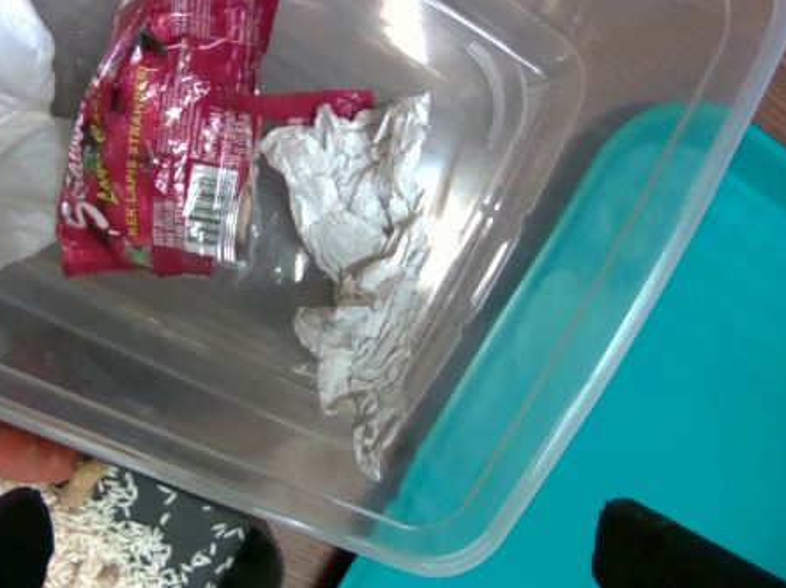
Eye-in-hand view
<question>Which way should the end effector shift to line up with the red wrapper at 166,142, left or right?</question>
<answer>left</answer>
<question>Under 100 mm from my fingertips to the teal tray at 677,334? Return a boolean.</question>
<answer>False</answer>
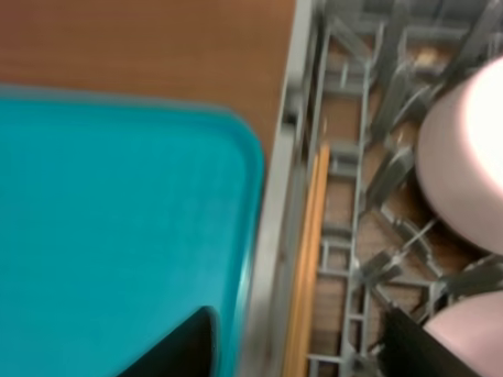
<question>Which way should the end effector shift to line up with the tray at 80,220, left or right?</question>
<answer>left</answer>
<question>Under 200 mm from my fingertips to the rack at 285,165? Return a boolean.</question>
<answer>True</answer>
